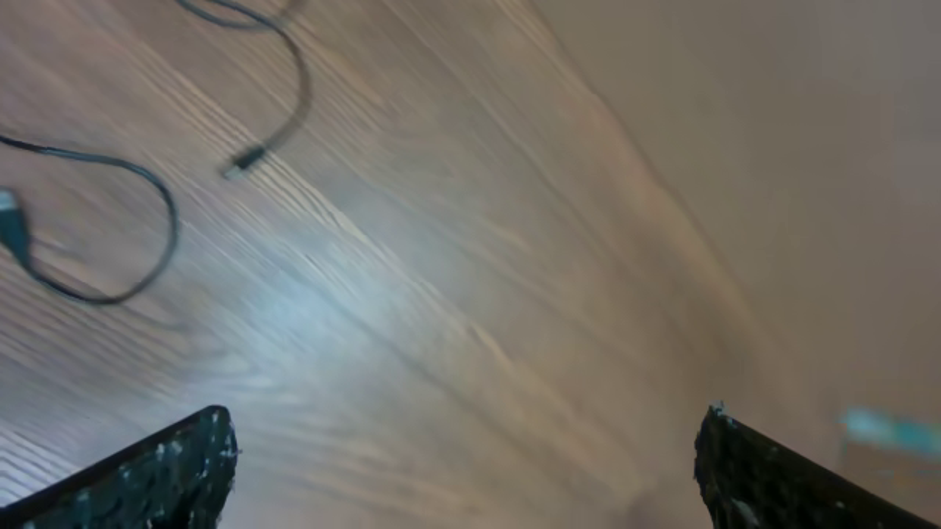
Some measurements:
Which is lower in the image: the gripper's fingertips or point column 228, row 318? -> The gripper's fingertips.
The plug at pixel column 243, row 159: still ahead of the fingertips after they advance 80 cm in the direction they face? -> No.
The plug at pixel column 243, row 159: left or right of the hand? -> Left.
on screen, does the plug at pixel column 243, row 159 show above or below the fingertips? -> Above.
